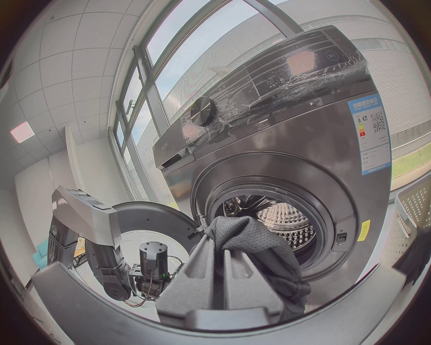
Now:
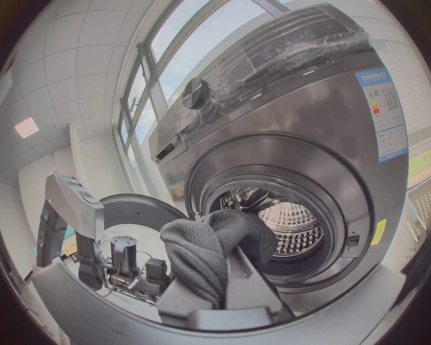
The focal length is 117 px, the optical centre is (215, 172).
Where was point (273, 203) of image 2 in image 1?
[270, 204]
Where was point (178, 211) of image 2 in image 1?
[184, 215]
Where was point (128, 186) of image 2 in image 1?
[125, 188]
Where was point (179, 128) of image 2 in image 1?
[187, 142]
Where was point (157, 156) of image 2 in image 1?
[163, 164]
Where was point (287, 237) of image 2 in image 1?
[284, 235]
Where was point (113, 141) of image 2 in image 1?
[109, 143]
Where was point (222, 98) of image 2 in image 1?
[230, 119]
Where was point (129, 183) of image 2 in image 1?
[125, 185]
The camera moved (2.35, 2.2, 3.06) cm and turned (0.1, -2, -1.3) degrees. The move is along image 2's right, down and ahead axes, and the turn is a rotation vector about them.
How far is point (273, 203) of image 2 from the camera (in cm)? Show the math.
Match in image 1: (270, 204)
Lens distortion: too large to triangulate
Depth by eye ≈ 50.0 cm
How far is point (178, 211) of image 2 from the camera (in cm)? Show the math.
Match in image 1: (184, 215)
Lens distortion: small
Without the rotation = (184, 215) rotated by (-0.1, 2, 1.3) degrees = (187, 214)
Disparity in x = 187 - 178 = 9 px, too small to triangulate
Depth by eye ≈ 33.9 cm
